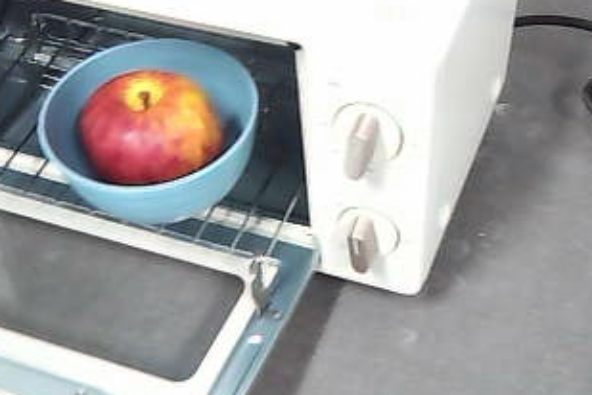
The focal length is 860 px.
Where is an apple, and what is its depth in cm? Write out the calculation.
Position in the image: (148, 125)
Opposite edges: (89, 157), (207, 97)
Size in the image = √((207 - 89)² + (157 - 97)²) = 132 px
True size ≈ 7.0 cm
Depth = focal length · true size / size in the image = 860 · 7.0 / 132 = 45.6 cm
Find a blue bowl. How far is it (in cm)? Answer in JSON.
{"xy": [169, 202], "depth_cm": 44.2}
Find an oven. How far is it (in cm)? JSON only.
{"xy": [351, 163], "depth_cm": 42.7}
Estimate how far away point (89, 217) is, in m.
0.565
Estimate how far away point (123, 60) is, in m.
0.486
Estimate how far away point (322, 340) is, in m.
0.551
